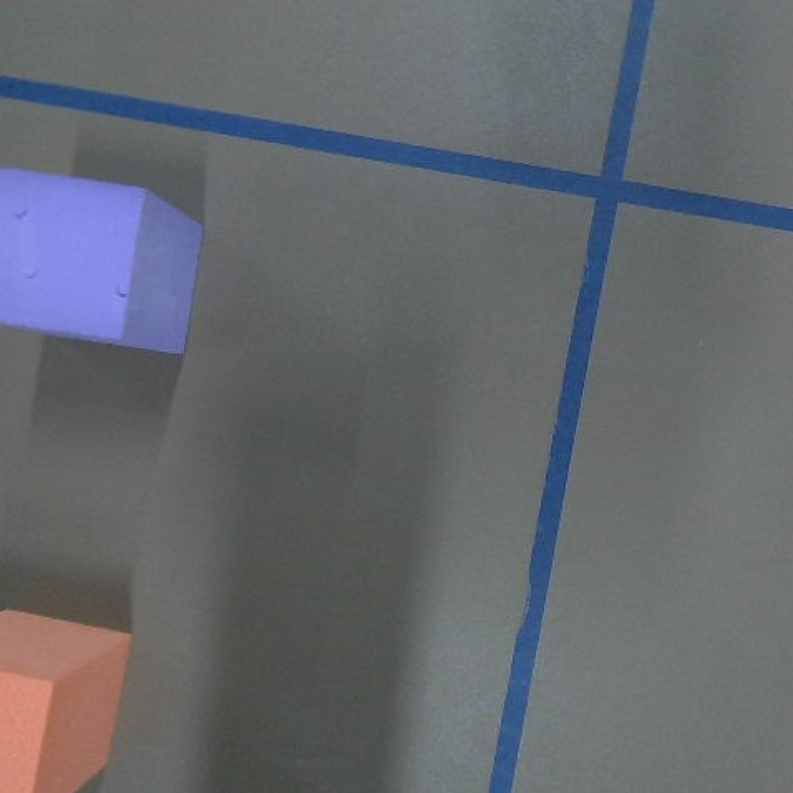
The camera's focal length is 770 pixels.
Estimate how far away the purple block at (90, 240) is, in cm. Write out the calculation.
Actual span ~ 6.1 cm
Edges: (76, 336), (100, 182)
Apparent span = sqrt((100 - 76)**2 + (336 - 182)**2) = 156 px
Depth = focal length * actual span / apparent span = 770 * 6.1 / 156 = 30.1 cm
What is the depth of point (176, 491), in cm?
35.2
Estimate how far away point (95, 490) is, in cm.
35.3
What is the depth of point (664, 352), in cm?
35.0
